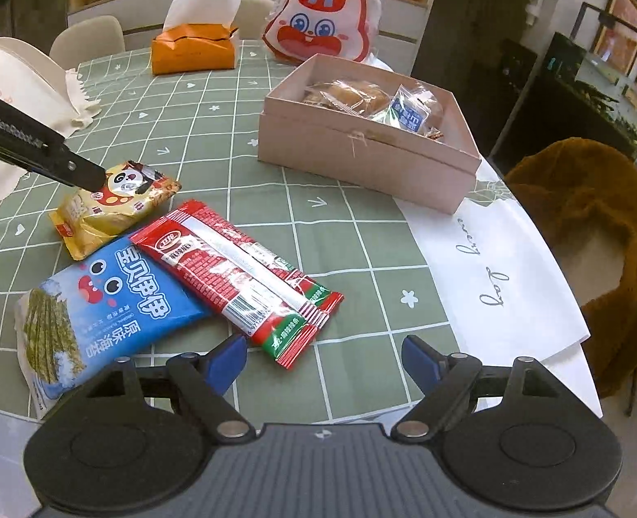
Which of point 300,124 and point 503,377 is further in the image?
point 300,124

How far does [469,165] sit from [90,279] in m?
0.308

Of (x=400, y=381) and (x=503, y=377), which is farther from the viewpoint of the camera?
(x=400, y=381)

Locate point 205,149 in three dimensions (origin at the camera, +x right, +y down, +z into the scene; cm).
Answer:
(-11.7, -11.3, 28.6)

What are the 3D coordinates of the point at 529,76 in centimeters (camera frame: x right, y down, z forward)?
(150.0, -132.2, 150.2)

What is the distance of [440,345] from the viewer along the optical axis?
0.190 meters

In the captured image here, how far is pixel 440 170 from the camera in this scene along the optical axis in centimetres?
24.8

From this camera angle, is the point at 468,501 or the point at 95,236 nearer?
the point at 468,501

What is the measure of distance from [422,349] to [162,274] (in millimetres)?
157

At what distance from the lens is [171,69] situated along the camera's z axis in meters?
0.416

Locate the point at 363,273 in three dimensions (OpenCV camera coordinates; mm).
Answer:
(32, 10, 216)

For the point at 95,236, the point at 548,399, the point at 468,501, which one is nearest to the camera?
the point at 468,501

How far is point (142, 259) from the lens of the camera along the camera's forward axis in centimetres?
17.9

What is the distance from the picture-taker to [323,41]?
1.453 feet

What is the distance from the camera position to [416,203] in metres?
0.278

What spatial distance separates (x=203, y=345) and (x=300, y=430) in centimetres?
13.0

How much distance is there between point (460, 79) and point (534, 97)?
58.3cm

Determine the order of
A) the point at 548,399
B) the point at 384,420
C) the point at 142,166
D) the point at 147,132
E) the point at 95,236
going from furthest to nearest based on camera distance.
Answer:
the point at 147,132, the point at 142,166, the point at 95,236, the point at 384,420, the point at 548,399

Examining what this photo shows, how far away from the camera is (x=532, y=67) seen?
142.2 centimetres

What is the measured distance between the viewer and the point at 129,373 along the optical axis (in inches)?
2.84

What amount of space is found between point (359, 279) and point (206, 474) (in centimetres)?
18.0

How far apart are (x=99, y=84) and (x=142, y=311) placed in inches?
21.31

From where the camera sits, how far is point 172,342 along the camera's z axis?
6.47 inches
